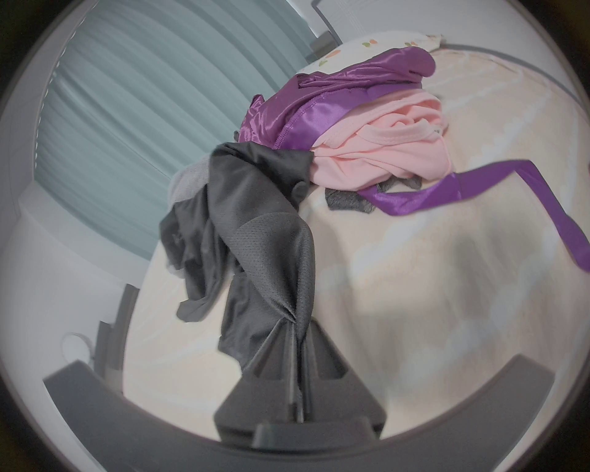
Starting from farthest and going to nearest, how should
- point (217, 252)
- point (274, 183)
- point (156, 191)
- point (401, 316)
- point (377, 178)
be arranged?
point (156, 191), point (217, 252), point (274, 183), point (377, 178), point (401, 316)

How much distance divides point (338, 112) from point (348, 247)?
0.394ft

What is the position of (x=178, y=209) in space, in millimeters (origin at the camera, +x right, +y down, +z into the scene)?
(-190, -43, 224)

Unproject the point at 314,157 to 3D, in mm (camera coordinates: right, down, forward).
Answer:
(20, -78, 148)

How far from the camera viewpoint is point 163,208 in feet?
4.801

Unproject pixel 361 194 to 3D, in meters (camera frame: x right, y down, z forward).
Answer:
(0.053, -0.033, 0.120)

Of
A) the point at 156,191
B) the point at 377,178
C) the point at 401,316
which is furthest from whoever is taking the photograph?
the point at 156,191

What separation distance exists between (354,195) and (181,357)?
320 millimetres

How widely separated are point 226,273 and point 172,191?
23.9 centimetres

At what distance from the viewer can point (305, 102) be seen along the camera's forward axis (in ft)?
0.423

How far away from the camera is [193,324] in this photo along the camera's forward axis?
194 millimetres

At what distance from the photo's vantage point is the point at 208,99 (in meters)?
0.877

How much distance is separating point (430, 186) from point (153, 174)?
1.905 meters

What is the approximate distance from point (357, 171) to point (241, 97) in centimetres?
137.0

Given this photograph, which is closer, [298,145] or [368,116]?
[368,116]

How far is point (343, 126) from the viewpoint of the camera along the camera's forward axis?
0.389ft

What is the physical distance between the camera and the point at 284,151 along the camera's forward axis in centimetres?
14.6

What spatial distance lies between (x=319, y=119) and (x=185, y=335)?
13.18 inches

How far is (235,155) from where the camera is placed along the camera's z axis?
0.145 meters

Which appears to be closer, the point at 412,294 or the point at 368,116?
the point at 412,294

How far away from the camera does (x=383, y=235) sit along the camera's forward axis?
0.335ft

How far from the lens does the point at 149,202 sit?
1.361m

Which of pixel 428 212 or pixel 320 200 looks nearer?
pixel 428 212
